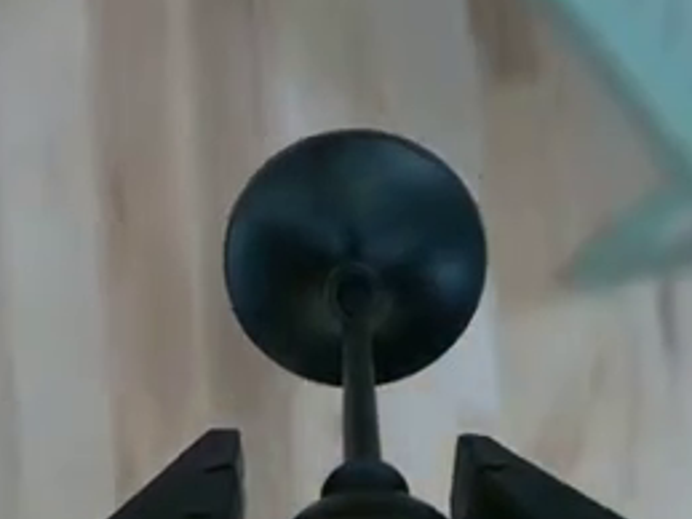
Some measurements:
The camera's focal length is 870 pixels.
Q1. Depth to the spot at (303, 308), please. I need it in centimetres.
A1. 16.8 centimetres.

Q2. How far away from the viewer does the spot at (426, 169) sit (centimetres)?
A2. 17.3 centimetres.

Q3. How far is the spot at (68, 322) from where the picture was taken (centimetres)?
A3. 38.0 centimetres.

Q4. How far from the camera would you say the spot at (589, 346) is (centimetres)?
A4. 40.9 centimetres.

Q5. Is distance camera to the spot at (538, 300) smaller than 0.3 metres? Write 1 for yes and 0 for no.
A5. 0

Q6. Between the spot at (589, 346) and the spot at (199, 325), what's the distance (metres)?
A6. 0.179 metres.

